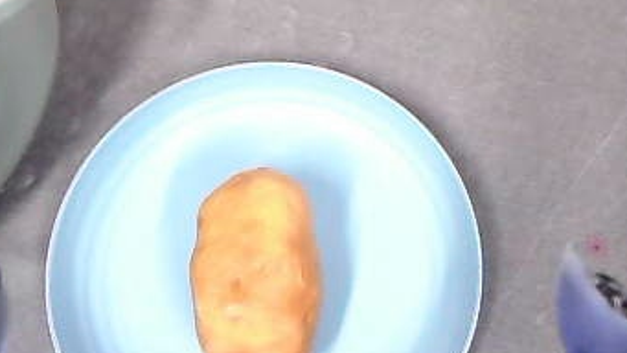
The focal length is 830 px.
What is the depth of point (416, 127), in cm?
39.8
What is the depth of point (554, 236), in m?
0.395
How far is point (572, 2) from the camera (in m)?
0.441
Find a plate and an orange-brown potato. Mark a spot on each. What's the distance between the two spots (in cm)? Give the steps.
Plate: pixel (392, 208), depth ≈ 40.3 cm
Orange-brown potato: pixel (254, 260), depth ≈ 34.5 cm
Gap across the image ≈ 6.7 cm
Depth gap = 40.3 - 34.5 = 5.8 cm
Straight-line distance = √(gap across the image² + depth gap²) = √(6.7² + 5.8²) = 8.9 cm
